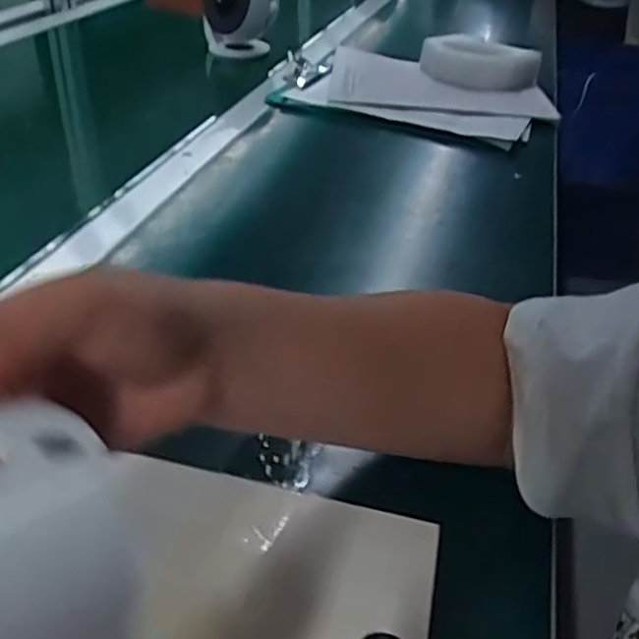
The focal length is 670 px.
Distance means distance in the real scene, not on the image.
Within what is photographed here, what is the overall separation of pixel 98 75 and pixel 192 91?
0.316m

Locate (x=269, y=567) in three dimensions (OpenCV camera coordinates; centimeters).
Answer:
(-2.4, 11.8, 31.7)

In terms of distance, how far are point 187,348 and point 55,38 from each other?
1.213m

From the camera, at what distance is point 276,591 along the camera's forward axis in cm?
30.9

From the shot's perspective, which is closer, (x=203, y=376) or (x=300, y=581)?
(x=203, y=376)

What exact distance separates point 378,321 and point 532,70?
75.1cm

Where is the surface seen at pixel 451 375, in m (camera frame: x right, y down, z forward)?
(0.063, 0.026, 0.316)

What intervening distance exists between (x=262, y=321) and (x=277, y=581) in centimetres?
12.8

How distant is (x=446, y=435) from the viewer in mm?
329

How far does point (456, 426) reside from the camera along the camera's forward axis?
32.7 cm

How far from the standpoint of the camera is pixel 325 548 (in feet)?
1.081

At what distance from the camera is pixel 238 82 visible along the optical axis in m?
1.056

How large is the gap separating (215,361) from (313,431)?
2.66 inches

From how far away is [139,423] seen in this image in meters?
0.245

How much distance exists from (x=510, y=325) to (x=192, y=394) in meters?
0.166

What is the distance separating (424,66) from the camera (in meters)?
0.967

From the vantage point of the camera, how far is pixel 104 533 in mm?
159

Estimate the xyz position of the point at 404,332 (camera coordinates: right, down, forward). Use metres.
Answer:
(0.041, 0.006, 0.317)

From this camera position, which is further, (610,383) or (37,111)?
(37,111)

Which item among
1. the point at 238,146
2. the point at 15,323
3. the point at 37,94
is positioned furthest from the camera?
the point at 37,94

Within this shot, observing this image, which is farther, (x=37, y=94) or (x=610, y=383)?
(x=37, y=94)

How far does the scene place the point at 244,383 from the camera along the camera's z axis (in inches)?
10.29

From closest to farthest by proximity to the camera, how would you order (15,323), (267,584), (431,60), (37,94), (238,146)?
(15,323) → (267,584) → (238,146) → (431,60) → (37,94)
